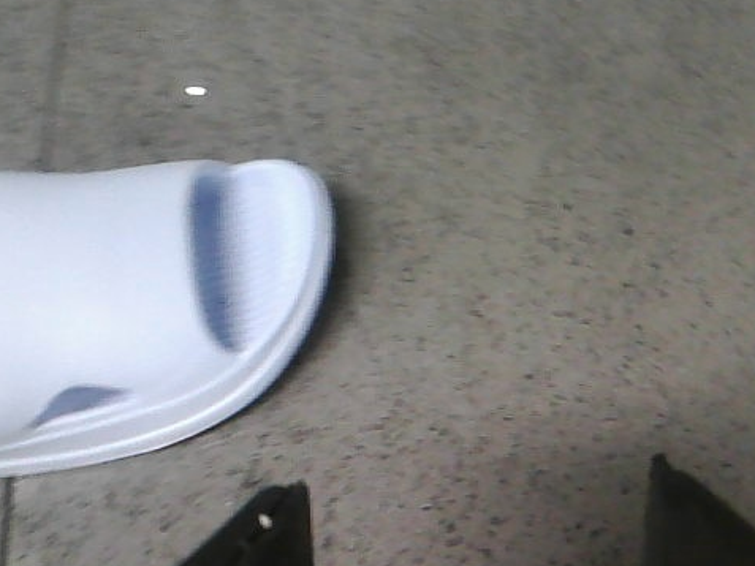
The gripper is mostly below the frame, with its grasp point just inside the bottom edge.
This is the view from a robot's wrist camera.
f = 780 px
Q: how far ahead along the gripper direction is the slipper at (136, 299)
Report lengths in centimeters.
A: 15.0 centimeters
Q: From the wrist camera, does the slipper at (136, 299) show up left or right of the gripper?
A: Left
